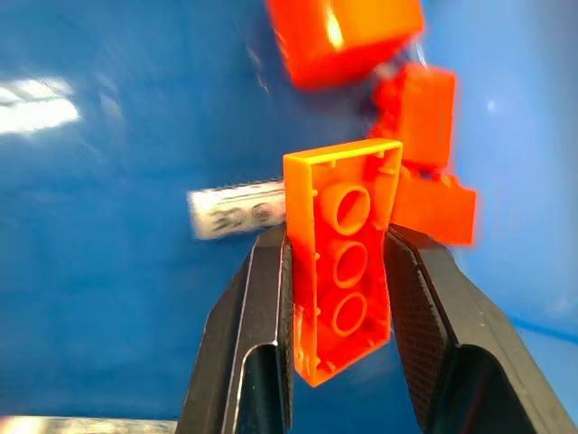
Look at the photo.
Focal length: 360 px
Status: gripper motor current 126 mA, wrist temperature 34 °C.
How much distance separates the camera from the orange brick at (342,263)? Around 3.7 inches.
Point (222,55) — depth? Around 5.1 inches.
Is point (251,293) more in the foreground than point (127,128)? Yes.
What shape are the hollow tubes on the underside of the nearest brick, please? They are round, like short hollow cylinders.
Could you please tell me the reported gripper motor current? It is 126 mA.
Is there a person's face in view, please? No, there isn't.
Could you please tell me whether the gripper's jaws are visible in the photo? Yes, two dark gripper jaws are visible.
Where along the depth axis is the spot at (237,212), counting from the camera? Around 4.8 inches.
